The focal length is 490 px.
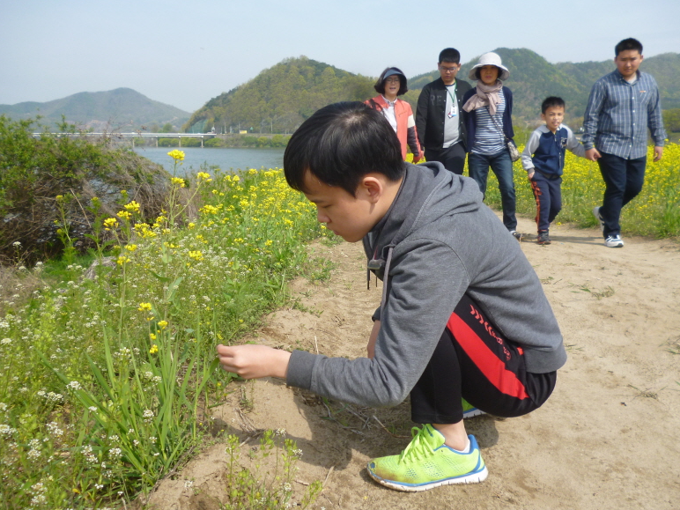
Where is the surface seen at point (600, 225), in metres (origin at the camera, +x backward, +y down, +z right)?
(-5.79, -0.36, 3.11)

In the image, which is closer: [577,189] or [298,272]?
[298,272]

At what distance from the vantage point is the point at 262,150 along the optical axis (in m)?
28.0

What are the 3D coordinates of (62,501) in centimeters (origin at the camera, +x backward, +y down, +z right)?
(-128, 65, -73)

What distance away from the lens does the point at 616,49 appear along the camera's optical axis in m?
4.76

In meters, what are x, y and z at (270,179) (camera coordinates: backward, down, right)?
(-7.78, -1.21, -1.11)

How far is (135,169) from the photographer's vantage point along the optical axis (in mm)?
6465

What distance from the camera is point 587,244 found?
16.8 feet

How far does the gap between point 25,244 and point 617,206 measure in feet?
21.8

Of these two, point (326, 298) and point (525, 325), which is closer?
point (525, 325)

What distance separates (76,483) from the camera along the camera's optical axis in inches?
54.4

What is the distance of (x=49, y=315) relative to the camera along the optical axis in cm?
212

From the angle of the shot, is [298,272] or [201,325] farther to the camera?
[298,272]

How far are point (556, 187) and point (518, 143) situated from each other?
610 inches

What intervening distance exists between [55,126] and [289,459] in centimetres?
595

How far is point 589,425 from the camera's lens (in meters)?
2.06

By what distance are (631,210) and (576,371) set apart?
13.9 ft

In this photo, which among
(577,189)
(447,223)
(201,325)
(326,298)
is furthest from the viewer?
(577,189)

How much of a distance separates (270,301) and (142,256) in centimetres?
79

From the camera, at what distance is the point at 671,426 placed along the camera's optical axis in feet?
6.60

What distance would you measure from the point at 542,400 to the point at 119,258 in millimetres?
1674

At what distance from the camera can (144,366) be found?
1833 mm

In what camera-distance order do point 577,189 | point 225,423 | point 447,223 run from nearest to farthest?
point 447,223, point 225,423, point 577,189
